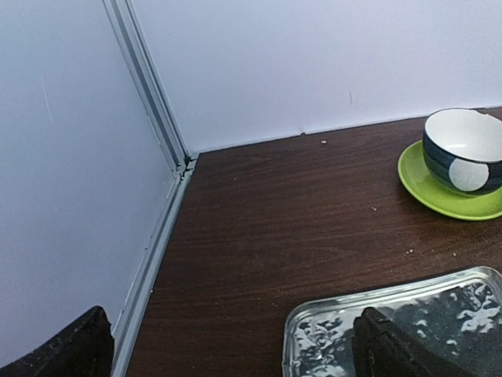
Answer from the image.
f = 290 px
- How far must the arm move sideways so the gripper is aligned with the foil tray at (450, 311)?
a) left by 6.7 inches
b) right by 6.7 inches
- b
- How far from the camera would you say the foil tray is?
a) 3.1 inches
b) 9.6 inches
c) 6.6 inches
d) 4.5 inches
- c
- In the image, to point at the foil tray, up or down for the end effector?
a) up
b) down
- b
